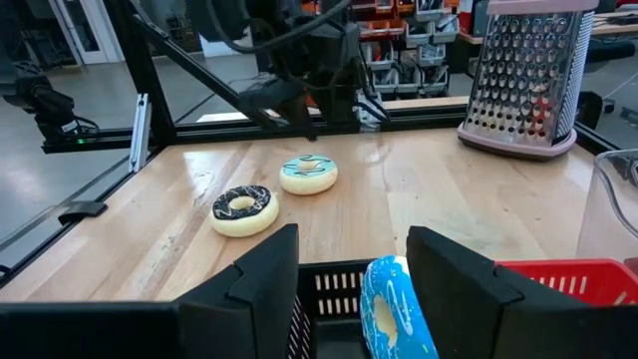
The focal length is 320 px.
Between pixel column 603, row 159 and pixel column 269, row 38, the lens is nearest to pixel column 603, row 159.
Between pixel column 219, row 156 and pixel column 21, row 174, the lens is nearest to pixel column 219, row 156.
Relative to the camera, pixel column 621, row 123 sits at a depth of 236 cm.
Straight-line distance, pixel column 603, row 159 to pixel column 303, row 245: 28 cm.
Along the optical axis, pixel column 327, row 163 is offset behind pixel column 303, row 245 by 10 cm.
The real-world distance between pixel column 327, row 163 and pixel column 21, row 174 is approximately 335 cm.
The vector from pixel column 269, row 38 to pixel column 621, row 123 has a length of 305 cm.
